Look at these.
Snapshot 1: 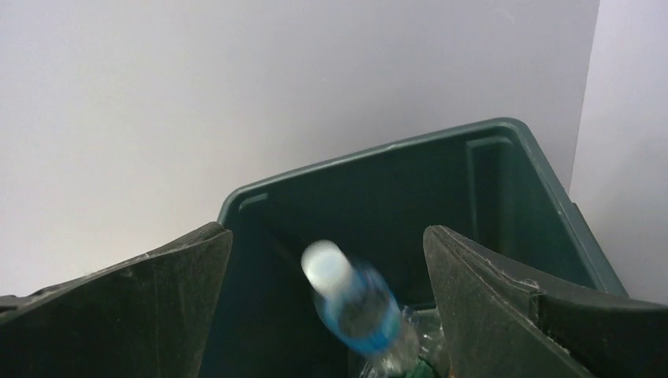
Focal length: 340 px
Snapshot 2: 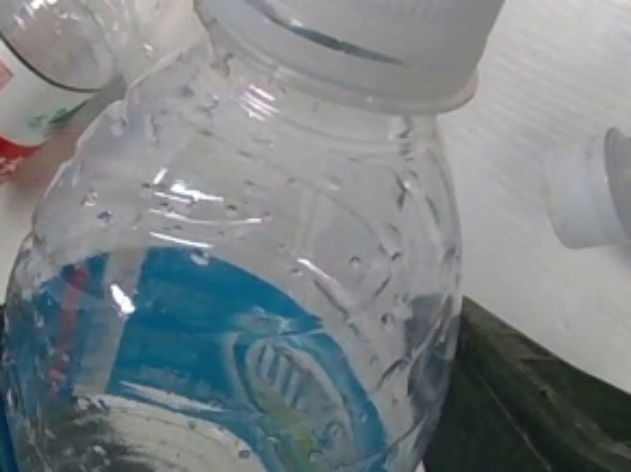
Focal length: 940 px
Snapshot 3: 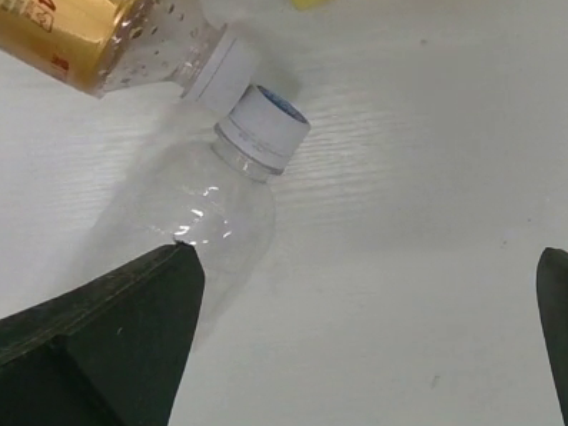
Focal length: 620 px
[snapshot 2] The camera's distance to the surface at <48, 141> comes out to 42.5 cm.
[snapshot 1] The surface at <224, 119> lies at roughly 43.4 cm from the camera.
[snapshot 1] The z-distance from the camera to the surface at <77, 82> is 39.3 cm.
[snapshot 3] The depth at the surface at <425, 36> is 26.6 cm.
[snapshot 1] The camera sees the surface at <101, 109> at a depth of 41.7 cm.
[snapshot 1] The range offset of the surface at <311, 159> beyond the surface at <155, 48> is 11.1 cm.
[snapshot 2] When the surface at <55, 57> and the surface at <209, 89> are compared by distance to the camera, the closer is the surface at <209, 89>.
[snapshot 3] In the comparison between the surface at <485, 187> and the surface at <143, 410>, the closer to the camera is the surface at <143, 410>.
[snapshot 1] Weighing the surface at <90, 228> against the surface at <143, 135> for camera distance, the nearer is the surface at <143, 135>.
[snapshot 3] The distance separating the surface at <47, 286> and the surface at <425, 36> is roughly 21.1 cm.
